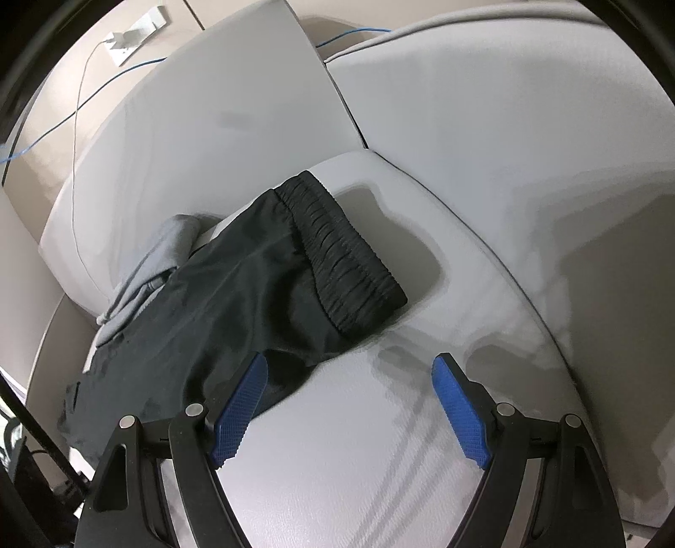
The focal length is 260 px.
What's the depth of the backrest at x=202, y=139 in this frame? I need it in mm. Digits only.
387
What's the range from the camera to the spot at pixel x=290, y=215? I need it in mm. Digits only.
236
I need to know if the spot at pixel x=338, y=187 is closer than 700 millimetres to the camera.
Yes.
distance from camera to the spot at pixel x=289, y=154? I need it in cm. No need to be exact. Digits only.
43
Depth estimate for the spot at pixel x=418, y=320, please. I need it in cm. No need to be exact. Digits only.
18
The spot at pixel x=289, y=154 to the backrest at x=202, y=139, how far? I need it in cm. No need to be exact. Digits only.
18
